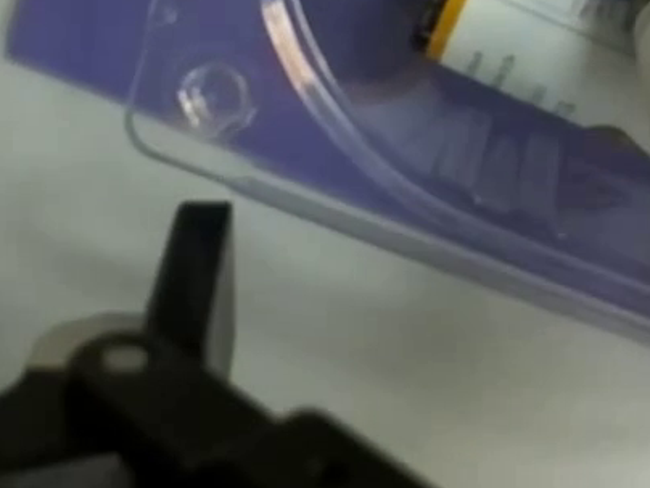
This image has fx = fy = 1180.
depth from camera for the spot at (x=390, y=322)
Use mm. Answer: About 242 millimeters
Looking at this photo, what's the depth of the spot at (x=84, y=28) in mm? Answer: About 236 millimeters
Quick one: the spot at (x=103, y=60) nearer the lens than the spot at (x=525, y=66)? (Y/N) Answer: N
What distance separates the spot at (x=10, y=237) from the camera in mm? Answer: About 252 millimeters
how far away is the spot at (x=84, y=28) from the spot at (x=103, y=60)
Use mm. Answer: About 8 millimeters
